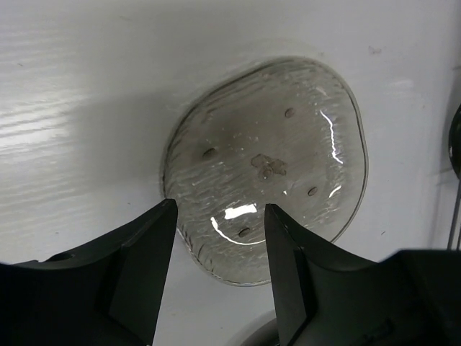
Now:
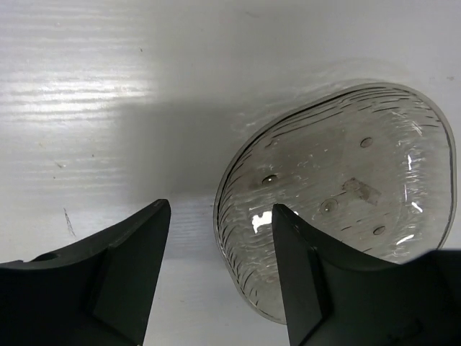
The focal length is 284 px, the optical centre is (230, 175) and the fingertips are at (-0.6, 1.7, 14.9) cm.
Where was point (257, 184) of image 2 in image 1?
[198, 159]
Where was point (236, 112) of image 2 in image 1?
[170, 93]
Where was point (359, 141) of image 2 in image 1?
[283, 112]
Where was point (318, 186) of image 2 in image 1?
[253, 155]
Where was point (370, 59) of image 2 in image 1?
[276, 40]
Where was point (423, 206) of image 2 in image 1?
[345, 165]
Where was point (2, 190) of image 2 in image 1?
out of view
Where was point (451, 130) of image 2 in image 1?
[353, 95]
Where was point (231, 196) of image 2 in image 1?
[174, 173]
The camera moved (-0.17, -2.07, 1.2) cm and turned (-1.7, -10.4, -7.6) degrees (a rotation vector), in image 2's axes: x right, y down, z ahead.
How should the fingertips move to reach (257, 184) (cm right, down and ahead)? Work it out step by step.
In image 1: (198, 159)
Lens distortion: small
Corrected for the turn = (198, 159) rotated by (1.7, 10.4, 7.6) degrees = (253, 150)
Parallax in y = 150 - 184 = -34 px
Pixels from centre = 150 - 175 = -25 px
Depth = (focal length · move down - pixels from centre · move ahead) / parallax = (284 · (-2.07) - (-25) · 1.2) / (-34) = (-587.88 - (-30)) / (-34) = -557.88 / (-34) = 16.4 cm
Right of the camera = (x - centre x) · depth / focal length = (257 - 230) · 16.4 / 284 = 1.6 cm
Down from the camera = (y - centre y) · depth / focal length = (184 - 175) · 16.4 / 284 = 0.5 cm
From the fingertips = (right, down, depth) - fingertips = (1.6, 0.5, 16.4) - (-0.6, 1.7, 14.9) = (2.2, -1.2, 1.5) cm
Would closing now pinch that exact spot? no
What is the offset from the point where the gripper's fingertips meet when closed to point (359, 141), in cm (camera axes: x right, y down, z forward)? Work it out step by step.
In image 1: (283, 112)
Lens distortion: small
Corrected for the turn = (283, 112) rotated by (1.7, 10.4, 7.6) degrees = (348, 111)
Parallax in y = 111 - 141 = -30 px
Pixels from centre = 111 - 175 = -64 px
Depth = (focal length · move down - pixels from centre · move ahead) / parallax = (284 · (-2.07) - (-64) · 1.2) / (-30) = (-587.88 - (-76.8)) / (-30) = -511.08 / (-30) = 17.0 cm
Right of the camera = (x - centre x) · depth / focal length = (359 - 230) · 17.0 / 284 = 7.7 cm
Down from the camera = (y - centre y) · depth / focal length = (141 - 175) · 17.0 / 284 = -2.0 cm
From the fingertips = (right, down, depth) - fingertips = (7.7, -2.0, 17.0) - (-0.6, 1.7, 14.9) = (8.3, -3.7, 2.1) cm
Would closing now pinch that exact spot? no
